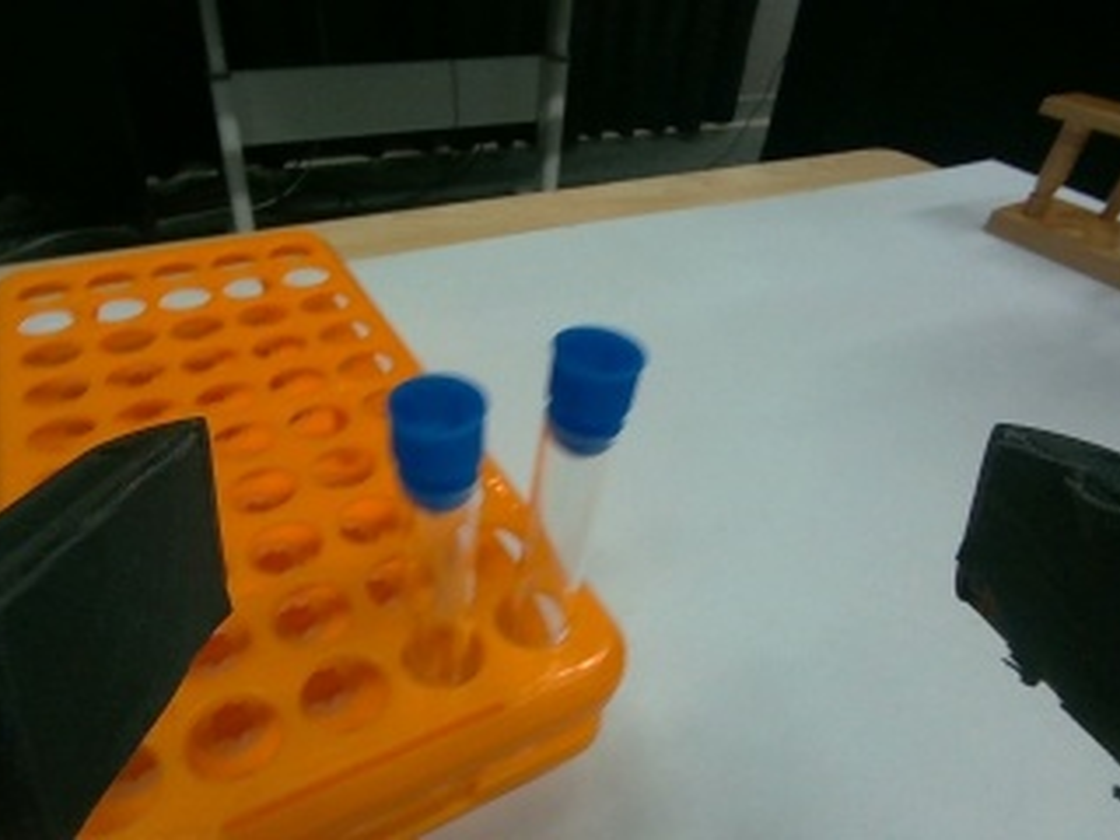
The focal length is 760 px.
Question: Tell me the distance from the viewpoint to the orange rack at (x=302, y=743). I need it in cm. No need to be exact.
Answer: 15

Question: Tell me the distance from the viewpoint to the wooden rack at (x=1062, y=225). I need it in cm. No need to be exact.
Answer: 48

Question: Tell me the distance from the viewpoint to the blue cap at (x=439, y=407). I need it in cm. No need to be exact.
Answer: 12

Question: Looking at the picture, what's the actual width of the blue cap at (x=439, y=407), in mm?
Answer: 14

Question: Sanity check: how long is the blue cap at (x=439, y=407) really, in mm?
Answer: 22

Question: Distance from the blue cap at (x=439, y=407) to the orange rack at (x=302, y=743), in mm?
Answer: 76

